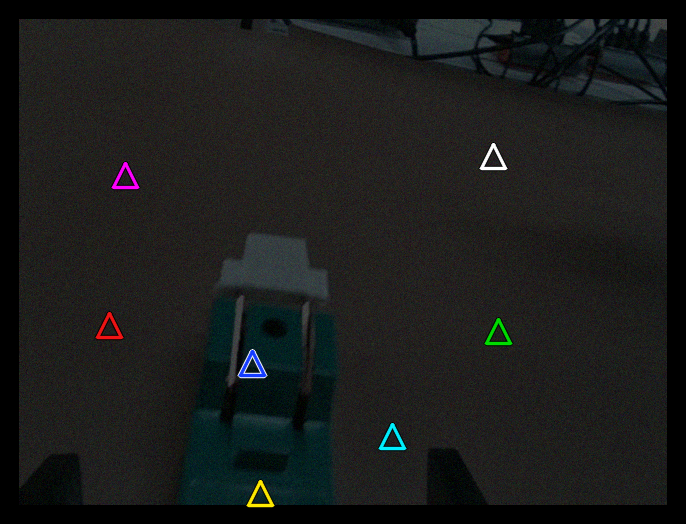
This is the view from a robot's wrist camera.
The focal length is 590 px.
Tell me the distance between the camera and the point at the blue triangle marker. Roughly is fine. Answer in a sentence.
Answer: From the viewpoint of this photo, the point at the blue triangle marker is 168 mm away.
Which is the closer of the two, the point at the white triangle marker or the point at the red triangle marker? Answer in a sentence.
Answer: Comparing the point at the white triangle marker and the point at the red triangle marker, the smaller distance from the camera belongs to the point at the red triangle marker.
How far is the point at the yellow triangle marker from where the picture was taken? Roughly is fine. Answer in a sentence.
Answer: Along the camera's viewing axis, the point at the yellow triangle marker is 155 mm out.
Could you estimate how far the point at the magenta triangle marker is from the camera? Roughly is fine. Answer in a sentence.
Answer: In camera coordinates, the point at the magenta triangle marker has a depth of 300 mm.
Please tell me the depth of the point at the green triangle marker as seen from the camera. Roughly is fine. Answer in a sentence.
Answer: The estimated depth of the point at the green triangle marker from the camera is 285 mm.
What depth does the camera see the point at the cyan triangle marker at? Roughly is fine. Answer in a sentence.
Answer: The distance from the camera to the point at the cyan triangle marker is 222 mm.
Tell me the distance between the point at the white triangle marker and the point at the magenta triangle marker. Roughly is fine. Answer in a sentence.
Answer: A string stretched from the point at the white triangle marker to the point at the magenta triangle marker would measure 264 mm.
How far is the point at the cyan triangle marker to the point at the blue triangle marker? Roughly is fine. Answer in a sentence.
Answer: The distance separating the point at the cyan triangle marker and the point at the blue triangle marker is roughly 78 mm.
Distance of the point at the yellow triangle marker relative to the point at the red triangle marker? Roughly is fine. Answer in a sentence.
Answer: The distance from the point at the red triangle marker to the point at the yellow triangle marker is 105 mm.
